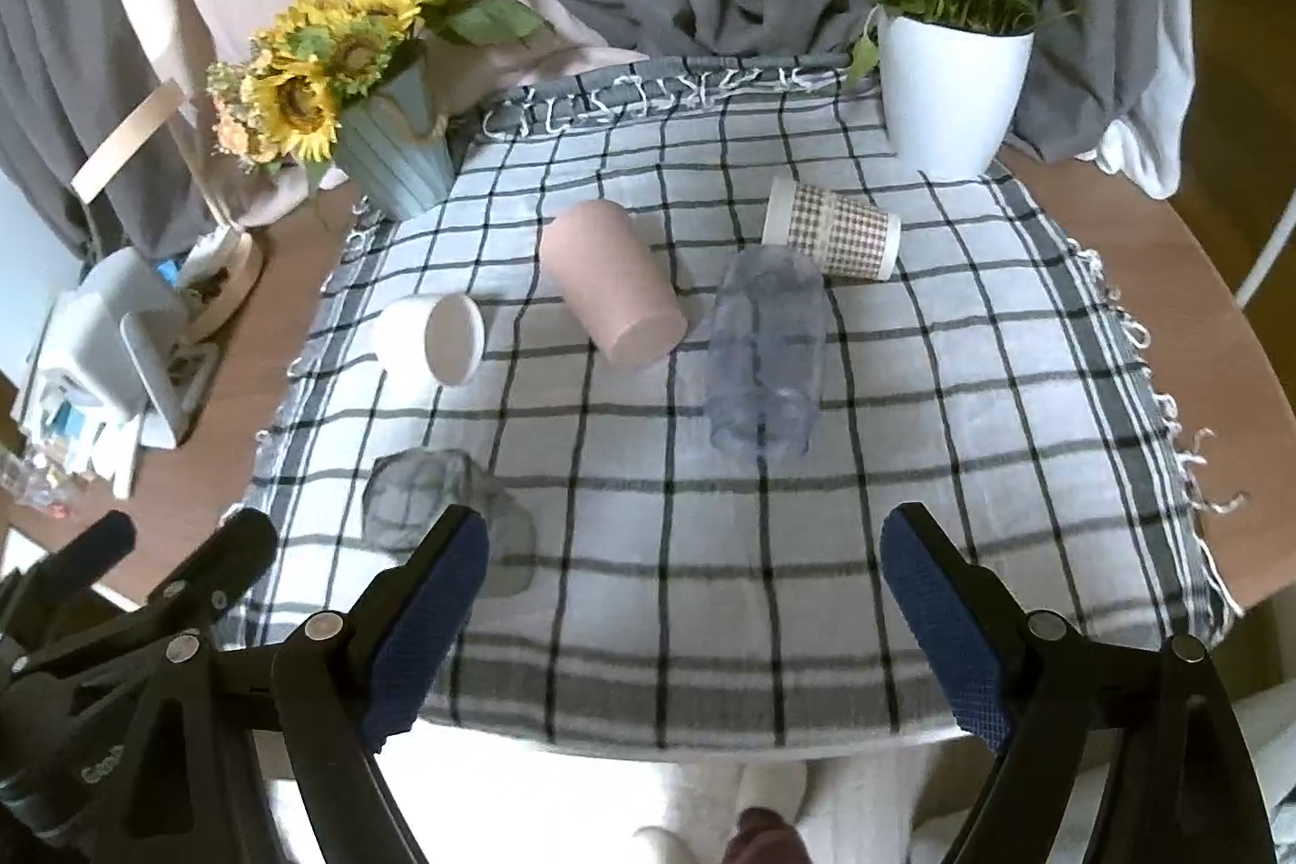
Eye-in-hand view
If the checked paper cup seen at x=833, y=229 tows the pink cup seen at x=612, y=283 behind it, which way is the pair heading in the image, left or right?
Right.
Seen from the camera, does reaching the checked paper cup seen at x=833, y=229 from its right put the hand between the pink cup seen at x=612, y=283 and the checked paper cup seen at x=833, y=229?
No.
